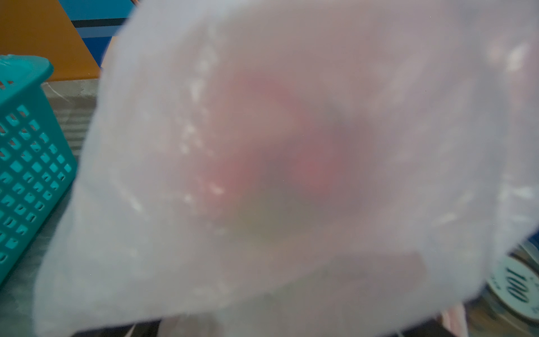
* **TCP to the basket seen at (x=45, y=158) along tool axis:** 11.2 centimeters
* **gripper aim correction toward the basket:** left by 22.7 centimeters; up by 0.7 centimeters
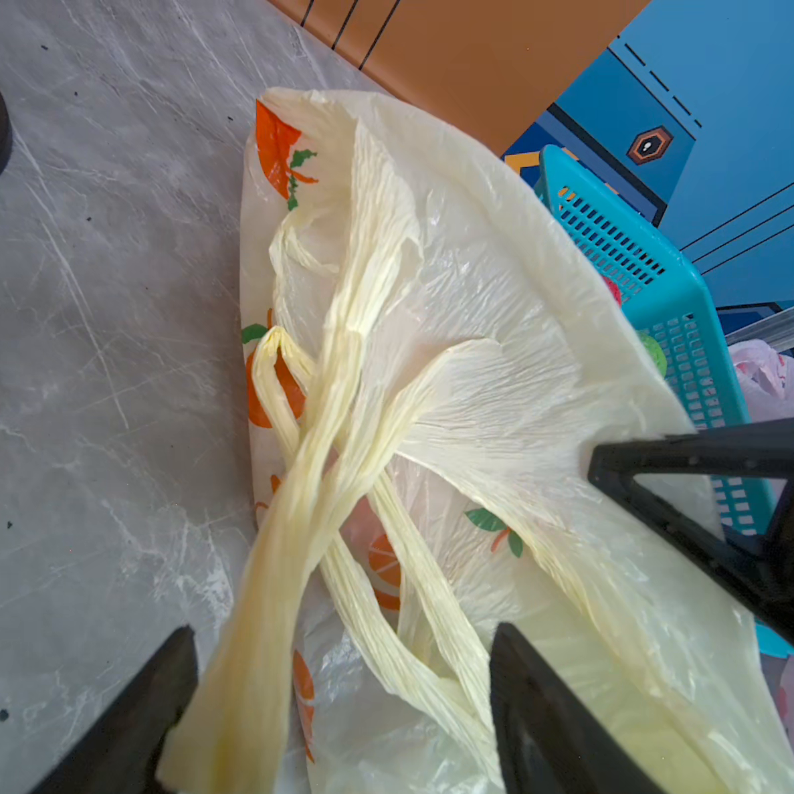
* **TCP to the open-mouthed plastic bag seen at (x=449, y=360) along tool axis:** 9.8 centimeters
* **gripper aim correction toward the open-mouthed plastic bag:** right by 3.8 centimeters; up by 2.1 centimeters
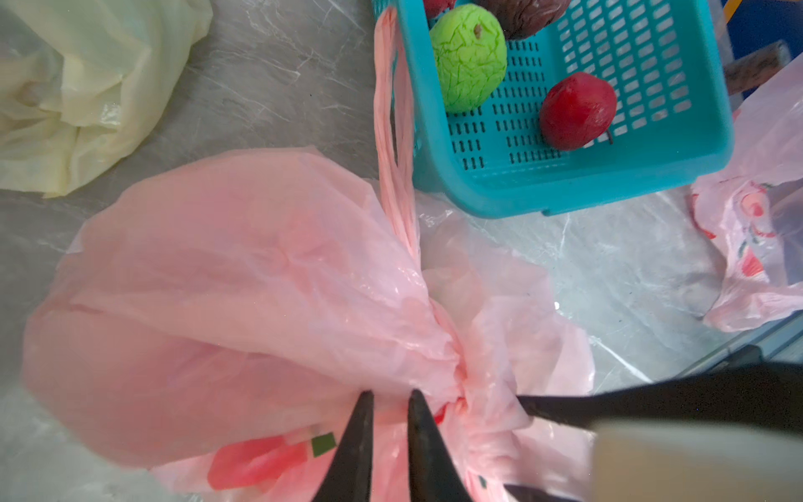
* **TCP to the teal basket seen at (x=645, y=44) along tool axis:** 22.4 centimeters
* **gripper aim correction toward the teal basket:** right by 21.6 centimeters; up by 12.4 centimeters
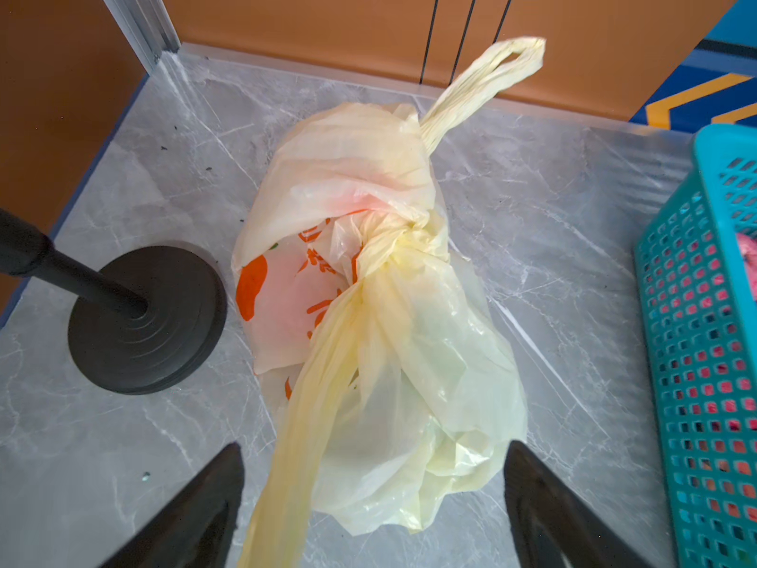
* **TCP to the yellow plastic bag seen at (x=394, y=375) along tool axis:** 4.7 centimeters
